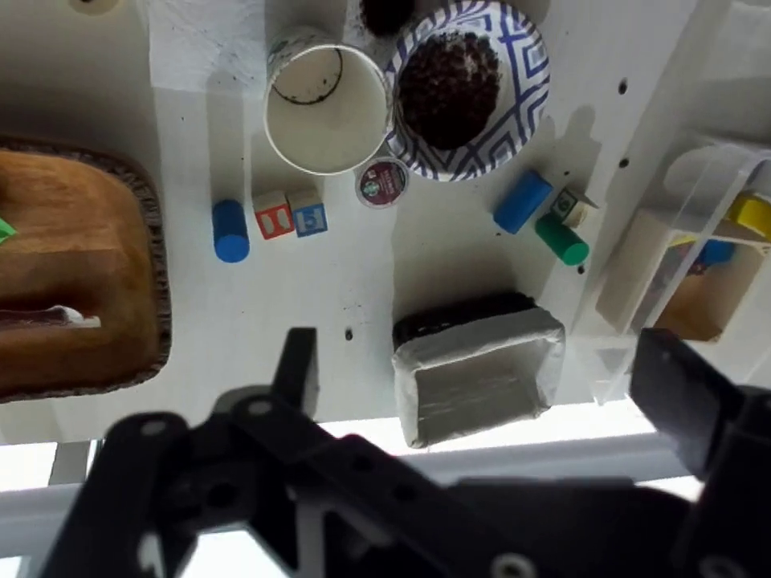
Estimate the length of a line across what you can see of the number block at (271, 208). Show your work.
Physical size ~ 4.0 cm
Edge pixels: (266, 193), (280, 235)
Apparent size = sqrt((280 - 266)**2 + (235 - 193)**2) = 44 px
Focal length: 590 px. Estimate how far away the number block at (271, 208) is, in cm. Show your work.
Distance = focal length * physical size / apparent size = 590 * 4.0 / 44 = 53.6 cm
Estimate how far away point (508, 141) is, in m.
0.52
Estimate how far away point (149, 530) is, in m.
0.08
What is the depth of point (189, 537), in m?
0.11
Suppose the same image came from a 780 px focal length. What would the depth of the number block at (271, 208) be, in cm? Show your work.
Distance = focal length * physical size / apparent size = 780 * 4.0 / 44 = 70.9 cm
